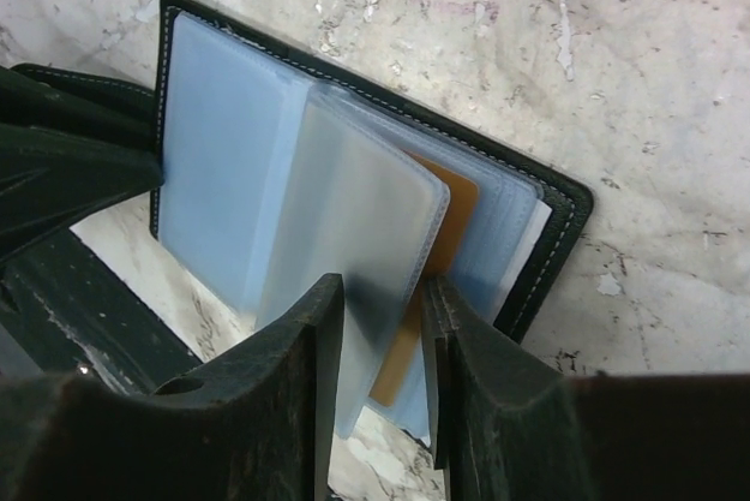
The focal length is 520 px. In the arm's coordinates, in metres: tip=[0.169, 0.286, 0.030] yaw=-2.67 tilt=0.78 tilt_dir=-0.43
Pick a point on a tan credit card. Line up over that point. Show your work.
Tan credit card: at (443, 251)
Going straight down, the gripper lands at: (394, 276)
Error right in the image ≈ 0.013 m
Error up in the image ≈ 0.009 m
Image right, in the arm's axes = (cos(yaw), sin(yaw)) = (cos(-2.67), sin(-2.67)) = (-0.891, -0.454)
Image up, in the arm's axes = (-sin(yaw), cos(yaw)) = (0.454, -0.891)
Move = error right × image right + error up × image up = 0.013 × (-0.891, -0.454) + 0.009 × (0.454, -0.891) = (-0.007, -0.014) m
New position = tip + move = (0.169, 0.286) + (-0.007, -0.014) = (0.162, 0.272) m
Length of the move = √((-0.007)² + (-0.014)²) = 0.016 m
Lined up before moving (within 0.02 m)? 0.016 < 0.02, so yes
